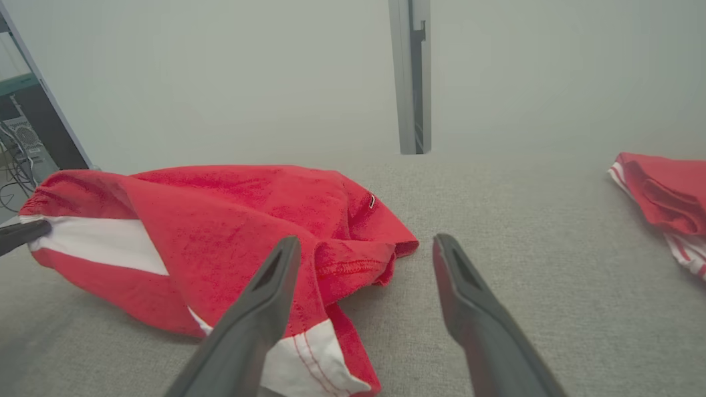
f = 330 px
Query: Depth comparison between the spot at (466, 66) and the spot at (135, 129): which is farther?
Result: spot at (135, 129)
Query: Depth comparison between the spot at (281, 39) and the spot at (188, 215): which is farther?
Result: spot at (281, 39)
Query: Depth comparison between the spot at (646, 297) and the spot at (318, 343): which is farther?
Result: spot at (646, 297)
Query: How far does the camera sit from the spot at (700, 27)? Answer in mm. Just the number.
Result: 508
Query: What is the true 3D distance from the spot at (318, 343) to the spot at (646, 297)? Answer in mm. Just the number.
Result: 197
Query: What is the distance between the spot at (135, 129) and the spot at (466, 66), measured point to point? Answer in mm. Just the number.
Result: 861
